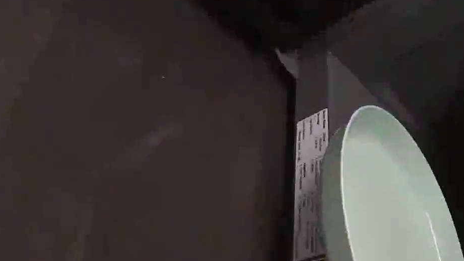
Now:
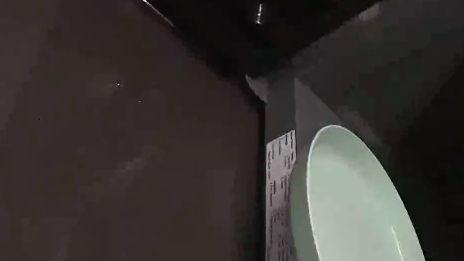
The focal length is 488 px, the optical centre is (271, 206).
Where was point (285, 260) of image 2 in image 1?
[314, 249]
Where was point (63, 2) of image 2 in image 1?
out of view
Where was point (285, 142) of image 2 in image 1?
[317, 121]
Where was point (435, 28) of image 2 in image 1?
out of view
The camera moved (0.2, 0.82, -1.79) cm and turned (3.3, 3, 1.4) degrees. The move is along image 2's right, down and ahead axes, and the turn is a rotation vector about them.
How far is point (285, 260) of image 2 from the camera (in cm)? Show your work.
Match in image 1: (314, 249)
Lens distortion: small
Without the rotation = (314, 249) rotated by (-3.3, -3, -1.4) degrees = (290, 277)
Shift in y = 277 - 260 = 17 px
Pixels from centre = 277 - 206 = 71 px
Depth = (focal length * move down - pixels from centre * move ahead) / shift = (488 * 0.82 - 71 * (-1.79)) / 17 = (400.16 - (-127.09)) / 17 = 527.25 / 17 = 31.0 cm
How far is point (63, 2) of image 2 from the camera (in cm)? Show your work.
Match in image 1: out of view, so can't triangulate
Depth: about 28.7 cm
